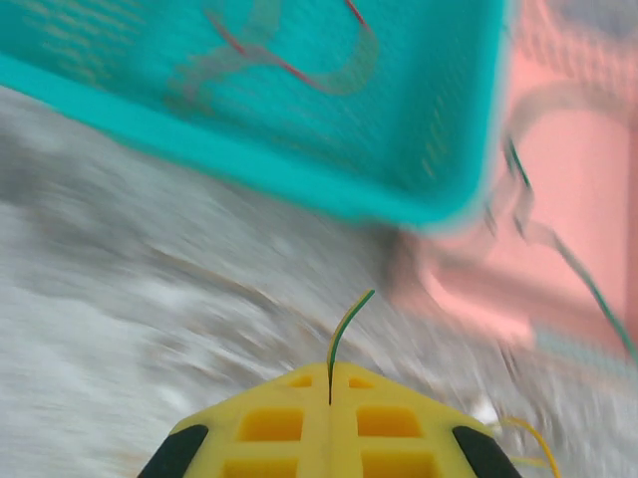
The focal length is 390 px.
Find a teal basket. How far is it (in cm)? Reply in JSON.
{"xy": [389, 148], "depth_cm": 30.4}
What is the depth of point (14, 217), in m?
0.245
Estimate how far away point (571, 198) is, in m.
0.330
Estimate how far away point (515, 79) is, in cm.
36.3
